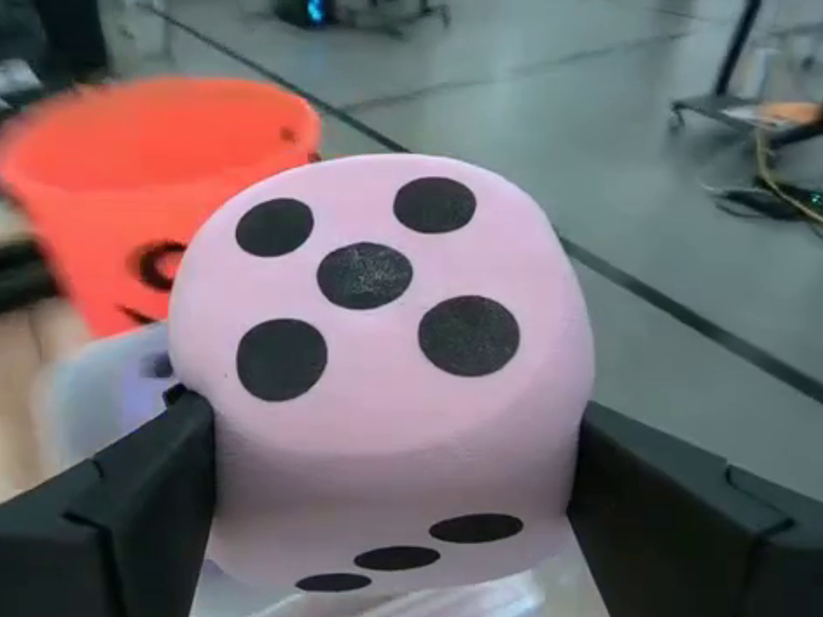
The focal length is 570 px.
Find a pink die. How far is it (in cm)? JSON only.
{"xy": [380, 332], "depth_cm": 9.5}
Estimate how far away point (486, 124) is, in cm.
276.6
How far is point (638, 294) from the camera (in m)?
1.742
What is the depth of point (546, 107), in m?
2.943
